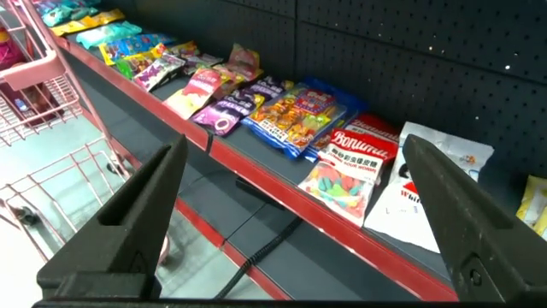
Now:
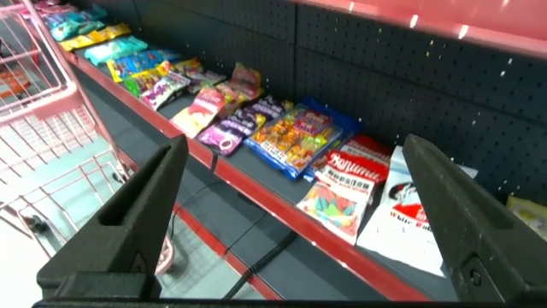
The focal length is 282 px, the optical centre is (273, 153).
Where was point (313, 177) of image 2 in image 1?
[315, 157]
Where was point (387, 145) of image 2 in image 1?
[394, 124]
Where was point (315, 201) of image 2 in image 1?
[318, 181]
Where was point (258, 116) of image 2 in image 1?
[257, 96]
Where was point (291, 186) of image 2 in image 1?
[292, 167]
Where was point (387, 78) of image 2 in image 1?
[395, 50]
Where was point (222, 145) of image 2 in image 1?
[218, 125]
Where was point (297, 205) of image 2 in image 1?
[299, 186]
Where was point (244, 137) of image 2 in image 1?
[241, 117]
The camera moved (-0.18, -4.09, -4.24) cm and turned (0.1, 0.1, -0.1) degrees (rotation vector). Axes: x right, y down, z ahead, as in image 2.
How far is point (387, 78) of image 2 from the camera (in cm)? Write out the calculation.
In image 1: (395, 50)
Lens distortion: small
With the camera's turn undone = (395, 50) rotated by (-0.1, -0.1, 0.1) degrees = (395, 51)
Disparity in y = 51 - 78 = -27 px
Pixels from centre = 51 - 153 = -102 px
Depth = (focal length * move down - pixels from centre * move ahead) / disparity = (282 * (-4.09) - (-102) * (-4.24)) / (-27) = (-1153.38 - 432.48) / (-27) = -1585.86 / (-27) = 58.7 cm
